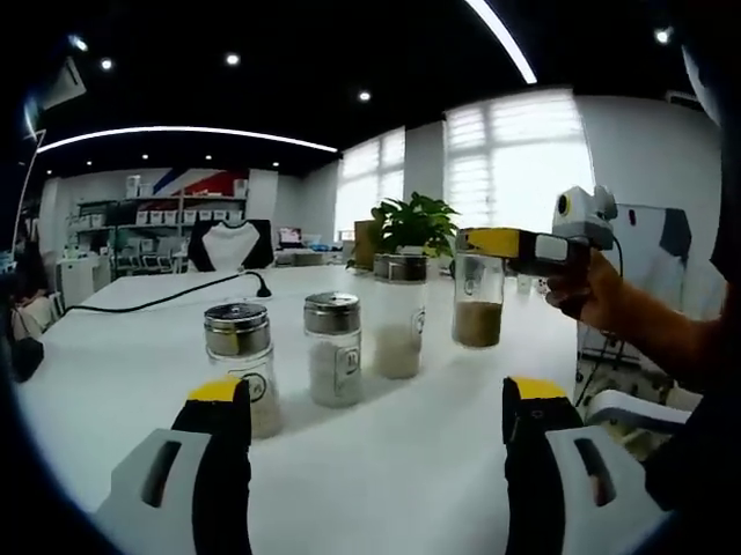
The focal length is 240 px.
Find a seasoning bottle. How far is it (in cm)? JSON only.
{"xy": [330, 312], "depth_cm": 17.0}
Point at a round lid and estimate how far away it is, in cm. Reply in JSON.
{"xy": [235, 317], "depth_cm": 12.2}
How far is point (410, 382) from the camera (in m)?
0.22
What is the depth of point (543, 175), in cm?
177.5
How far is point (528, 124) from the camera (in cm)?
177.2
